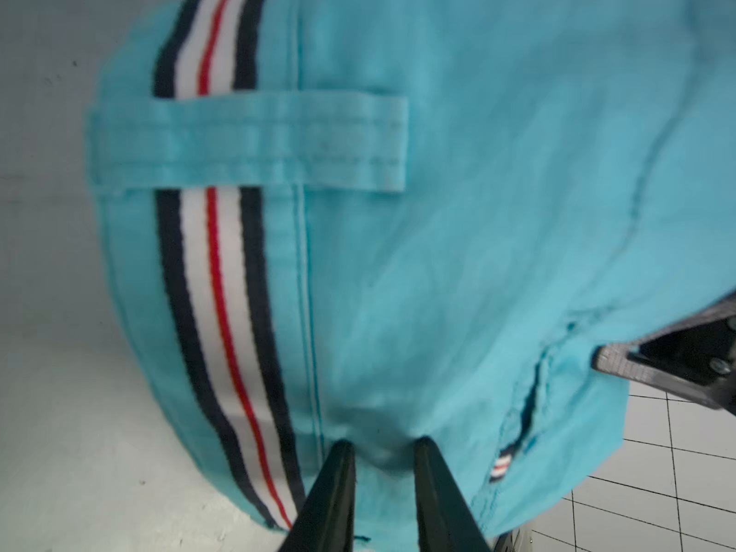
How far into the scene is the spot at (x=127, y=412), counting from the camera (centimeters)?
12.6 cm
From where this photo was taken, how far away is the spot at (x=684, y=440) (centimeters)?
54.7 cm
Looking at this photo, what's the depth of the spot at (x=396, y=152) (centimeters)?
5.6 cm
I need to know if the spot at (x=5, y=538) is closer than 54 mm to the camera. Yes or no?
no
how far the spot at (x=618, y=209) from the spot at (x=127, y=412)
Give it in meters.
0.171 m
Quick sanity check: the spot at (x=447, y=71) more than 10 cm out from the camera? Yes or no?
no
